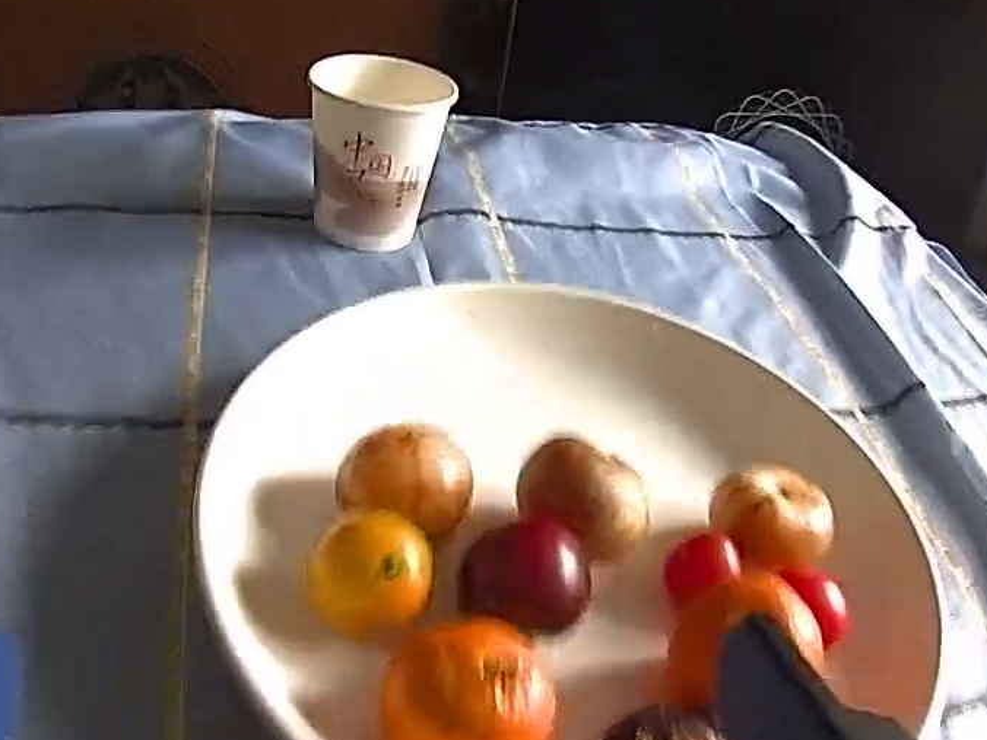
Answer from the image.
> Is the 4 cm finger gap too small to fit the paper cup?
yes
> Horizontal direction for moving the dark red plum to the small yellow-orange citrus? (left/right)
left
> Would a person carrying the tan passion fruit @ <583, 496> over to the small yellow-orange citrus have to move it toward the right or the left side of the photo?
left
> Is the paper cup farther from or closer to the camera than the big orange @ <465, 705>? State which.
farther
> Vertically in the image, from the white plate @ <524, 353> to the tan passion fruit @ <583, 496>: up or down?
down
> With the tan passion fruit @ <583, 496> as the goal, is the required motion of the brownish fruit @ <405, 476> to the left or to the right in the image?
right
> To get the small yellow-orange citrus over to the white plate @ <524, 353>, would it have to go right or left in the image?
right
